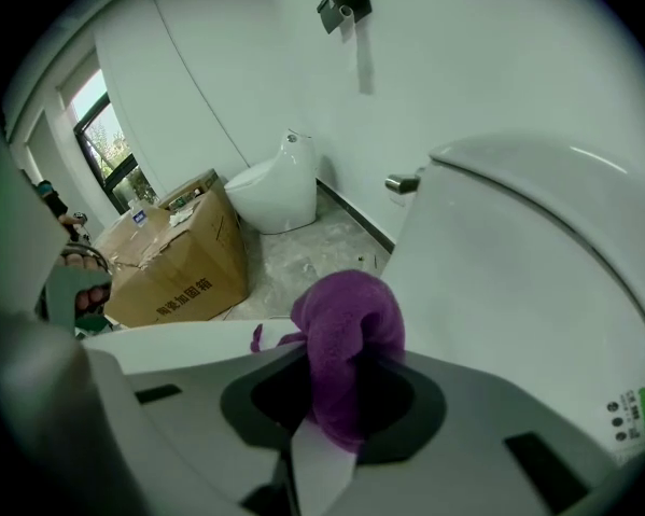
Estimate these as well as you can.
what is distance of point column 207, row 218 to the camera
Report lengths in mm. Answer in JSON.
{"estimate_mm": 711}
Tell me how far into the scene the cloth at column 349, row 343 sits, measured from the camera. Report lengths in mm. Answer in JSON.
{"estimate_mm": 68}
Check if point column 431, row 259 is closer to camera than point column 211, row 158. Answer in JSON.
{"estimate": true}
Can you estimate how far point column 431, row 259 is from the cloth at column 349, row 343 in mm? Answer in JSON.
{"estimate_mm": 113}
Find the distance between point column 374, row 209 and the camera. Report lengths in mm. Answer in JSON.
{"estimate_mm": 818}
